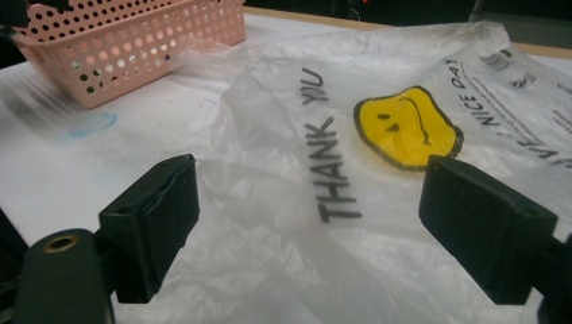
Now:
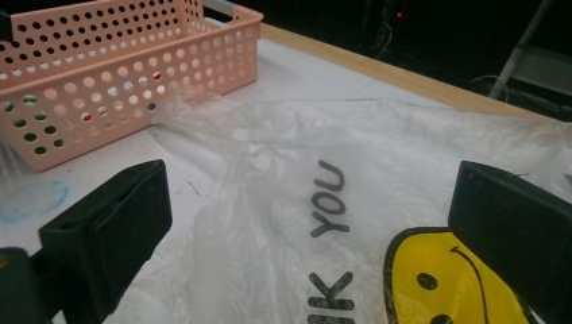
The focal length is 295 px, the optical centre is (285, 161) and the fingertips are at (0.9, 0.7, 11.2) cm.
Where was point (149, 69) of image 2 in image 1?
[163, 25]
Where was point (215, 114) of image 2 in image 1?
[218, 56]
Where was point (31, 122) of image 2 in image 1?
[84, 65]
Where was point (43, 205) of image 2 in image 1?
[101, 125]
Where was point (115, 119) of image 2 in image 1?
[141, 67]
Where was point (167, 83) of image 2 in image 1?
[177, 37]
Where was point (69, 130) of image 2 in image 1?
[110, 73]
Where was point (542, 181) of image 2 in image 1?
[464, 62]
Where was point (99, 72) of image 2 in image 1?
[129, 25]
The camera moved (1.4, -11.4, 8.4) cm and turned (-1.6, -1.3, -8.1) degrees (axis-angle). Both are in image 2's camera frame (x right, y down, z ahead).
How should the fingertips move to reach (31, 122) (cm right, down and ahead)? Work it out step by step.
Match in image 1: (84, 65)
Lens distortion: small
Without the rotation = (84, 65) rotated by (1.6, 1.3, 8.1) degrees = (107, 30)
Disparity in y = 30 - 122 = -92 px
Pixels from centre = 30 - 161 = -131 px
Depth = (focal length · move down - pixels from centre · move ahead) / disparity = (295 · (-11.4) - (-131) · 8.4) / (-92) = (-3363 - (-1100.4)) / (-92) = -2262.6 / (-92) = 24.6 cm
Right of the camera ≈ -21.4 cm
Down from the camera ≈ -3.3 cm
From the fingertips = (right, down, depth) - fingertips = (-21.4, -3.3, 24.6) - (0.9, 0.7, 11.2) = (-22.3, -4.0, 13.4) cm
Would the fingertips close on that exact spot? no
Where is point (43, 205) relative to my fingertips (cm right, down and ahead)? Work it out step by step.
Match in image 1: (101, 125)
Lens distortion: small
Without the rotation = (101, 125) rotated by (1.6, 1.3, 8.1) degrees = (117, 92)
Disparity in y = 92 - 205 = -113 px
Pixels from centre = 92 - 161 = -69 px
Depth = (focal length · move down - pixels from centre · move ahead) / disparity = (295 · (-11.4) - (-69) · 8.4) / (-113) = (-3363 - (-579.6)) / (-113) = -2783.4 / (-113) = 24.6 cm
Right of the camera ≈ -20.4 cm
Down from the camera ≈ 3.7 cm
From the fingertips = (right, down, depth) - fingertips = (-20.4, 3.7, 24.6) - (0.9, 0.7, 11.2) = (-21.3, 3.0, 13.4) cm
Would the fingertips close on that exact spot? no
